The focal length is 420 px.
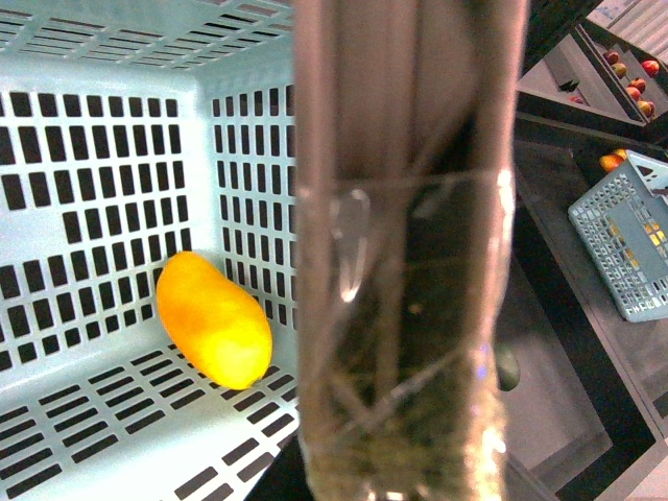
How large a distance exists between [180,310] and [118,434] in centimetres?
8.5

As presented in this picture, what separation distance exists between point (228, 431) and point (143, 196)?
17.5cm

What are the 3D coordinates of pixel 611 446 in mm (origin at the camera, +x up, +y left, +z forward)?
(-337, -491, 731)

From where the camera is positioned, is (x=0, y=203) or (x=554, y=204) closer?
(x=0, y=203)

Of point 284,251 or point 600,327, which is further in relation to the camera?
point 600,327

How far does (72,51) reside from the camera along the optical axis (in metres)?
0.23

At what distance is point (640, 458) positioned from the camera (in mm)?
652

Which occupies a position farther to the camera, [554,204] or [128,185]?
[554,204]

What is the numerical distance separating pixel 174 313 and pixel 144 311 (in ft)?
0.16

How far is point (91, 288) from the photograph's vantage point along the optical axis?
292 millimetres

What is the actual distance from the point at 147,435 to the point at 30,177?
173mm

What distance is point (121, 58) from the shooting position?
25.5cm

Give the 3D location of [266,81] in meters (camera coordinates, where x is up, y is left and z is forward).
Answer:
(0.110, 0.042, 0.262)

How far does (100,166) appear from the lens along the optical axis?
0.27 meters

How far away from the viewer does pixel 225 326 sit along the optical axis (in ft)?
0.93

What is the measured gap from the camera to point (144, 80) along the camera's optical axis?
0.28m

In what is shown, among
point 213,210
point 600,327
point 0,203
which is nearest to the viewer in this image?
point 0,203

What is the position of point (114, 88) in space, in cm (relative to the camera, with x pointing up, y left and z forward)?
(10.9, 14.2, 26.7)

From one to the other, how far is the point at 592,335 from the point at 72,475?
83.7 centimetres

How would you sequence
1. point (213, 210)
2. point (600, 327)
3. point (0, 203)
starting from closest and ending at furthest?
point (0, 203) < point (213, 210) < point (600, 327)

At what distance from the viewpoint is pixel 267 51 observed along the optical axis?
24.4 cm

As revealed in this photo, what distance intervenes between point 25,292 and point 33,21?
0.541 feet

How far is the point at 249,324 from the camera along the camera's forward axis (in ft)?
0.95
